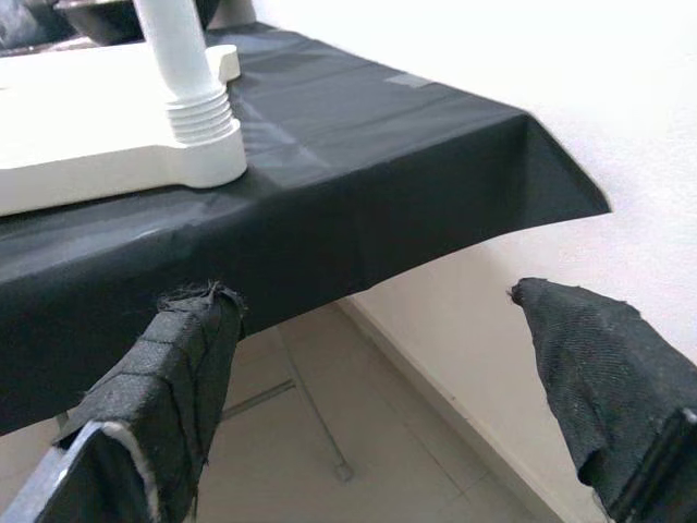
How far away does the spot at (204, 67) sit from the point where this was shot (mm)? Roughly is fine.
approximately 291 millimeters
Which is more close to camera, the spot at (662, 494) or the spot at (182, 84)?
the spot at (662, 494)
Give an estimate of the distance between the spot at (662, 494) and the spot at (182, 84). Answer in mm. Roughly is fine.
approximately 311 millimeters
